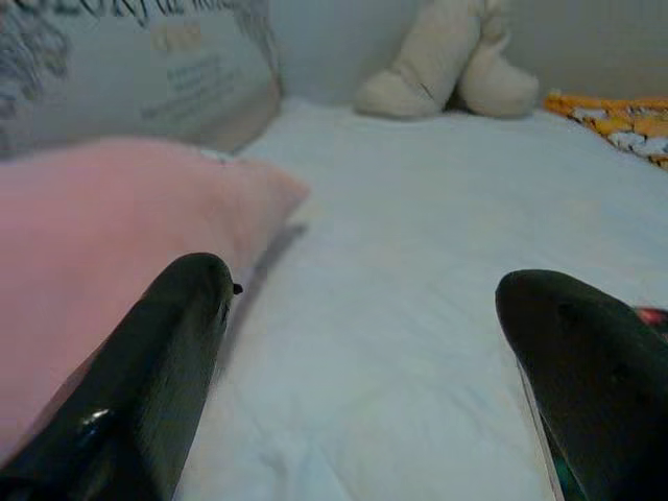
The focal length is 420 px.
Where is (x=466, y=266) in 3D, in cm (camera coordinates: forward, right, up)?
(48.2, 14.9, -2.1)

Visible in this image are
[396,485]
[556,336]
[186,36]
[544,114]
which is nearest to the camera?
[556,336]

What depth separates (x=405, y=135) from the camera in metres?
0.938

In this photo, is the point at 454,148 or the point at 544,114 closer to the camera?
the point at 454,148

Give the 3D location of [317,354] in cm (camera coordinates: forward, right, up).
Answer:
(35.7, -1.4, -8.9)

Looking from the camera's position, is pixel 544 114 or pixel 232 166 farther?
pixel 544 114

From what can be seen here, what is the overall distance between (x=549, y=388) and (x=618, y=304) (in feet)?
0.068

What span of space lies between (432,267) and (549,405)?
1.314ft

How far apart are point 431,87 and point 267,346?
920mm

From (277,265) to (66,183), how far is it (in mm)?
228

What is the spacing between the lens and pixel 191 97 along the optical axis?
2.359ft

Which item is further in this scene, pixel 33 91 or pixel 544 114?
pixel 544 114

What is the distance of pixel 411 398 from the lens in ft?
1.047

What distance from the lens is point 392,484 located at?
0.266 metres

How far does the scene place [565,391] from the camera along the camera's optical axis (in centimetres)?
7.8

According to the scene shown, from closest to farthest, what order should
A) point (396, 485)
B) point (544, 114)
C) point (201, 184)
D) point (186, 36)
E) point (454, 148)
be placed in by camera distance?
point (396, 485), point (201, 184), point (186, 36), point (454, 148), point (544, 114)

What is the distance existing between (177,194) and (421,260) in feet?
0.923

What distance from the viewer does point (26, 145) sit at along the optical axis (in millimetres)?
411

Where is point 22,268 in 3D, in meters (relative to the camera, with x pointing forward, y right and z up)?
(0.220, -0.161, -0.011)

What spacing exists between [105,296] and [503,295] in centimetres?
20.6

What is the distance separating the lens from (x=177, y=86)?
0.680m

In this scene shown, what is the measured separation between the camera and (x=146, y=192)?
31.0cm

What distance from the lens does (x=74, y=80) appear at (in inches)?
18.65
